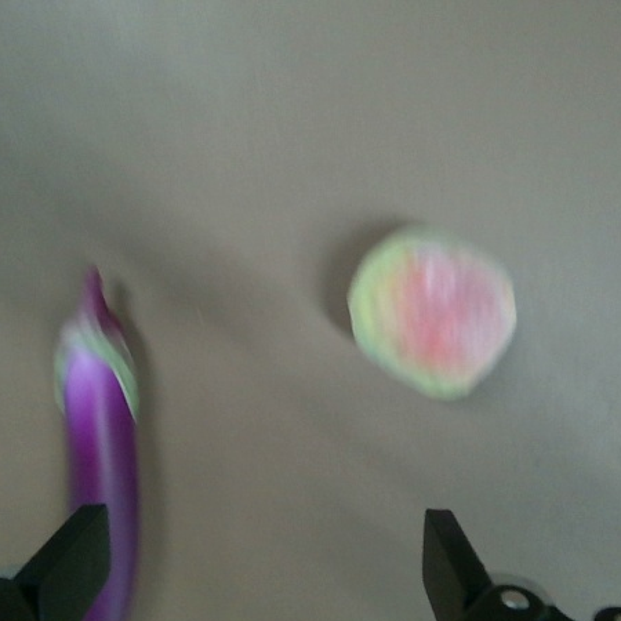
Dragging the peach to the left in the image: toward the centre or away from the centre?
Toward the centre.
Someone told to hand over the left one of the purple eggplant and the peach, as seen in this photo, gives the purple eggplant. Was that wrong?
No.
Zoomed in at the bottom of this image and scrolling up, which of the peach or the purple eggplant comes into view first?
The purple eggplant.
Looking from the bottom of the picture upward, is the purple eggplant seen later than the peach?
No.
Compared with the spot now at the image centre, does the purple eggplant slip out of the picture later or earlier when the camera turns right?
Earlier.
